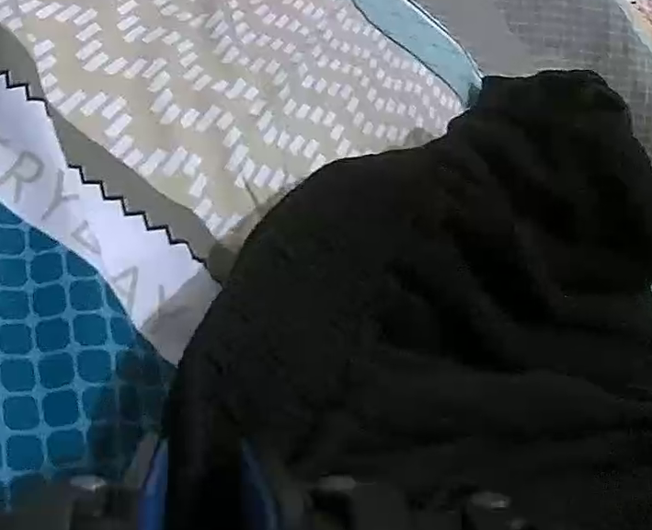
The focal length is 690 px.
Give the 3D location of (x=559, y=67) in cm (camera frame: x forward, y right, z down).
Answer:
(64.9, 24.2, -19.9)

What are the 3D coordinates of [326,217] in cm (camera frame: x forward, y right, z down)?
(20.8, 0.0, -1.4)

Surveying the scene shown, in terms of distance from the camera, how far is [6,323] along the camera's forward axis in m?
0.189

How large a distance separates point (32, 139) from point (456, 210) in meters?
0.151

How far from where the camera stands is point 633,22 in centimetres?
66.4

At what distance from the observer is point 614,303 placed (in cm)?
26.5

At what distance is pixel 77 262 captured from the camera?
210 mm

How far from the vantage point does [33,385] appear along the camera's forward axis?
18.4 centimetres

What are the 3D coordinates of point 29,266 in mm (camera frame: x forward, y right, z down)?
(202, -93, 0)

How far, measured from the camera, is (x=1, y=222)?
20.5 centimetres

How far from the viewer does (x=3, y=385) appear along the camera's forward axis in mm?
179

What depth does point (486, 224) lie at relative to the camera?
239 millimetres

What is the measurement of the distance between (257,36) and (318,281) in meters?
0.214

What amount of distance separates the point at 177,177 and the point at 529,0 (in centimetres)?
51.0

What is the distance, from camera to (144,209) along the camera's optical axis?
0.817 ft

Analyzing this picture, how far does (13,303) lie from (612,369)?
0.227 metres

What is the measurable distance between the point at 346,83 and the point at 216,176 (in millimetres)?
145

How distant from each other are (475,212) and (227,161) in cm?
11.1
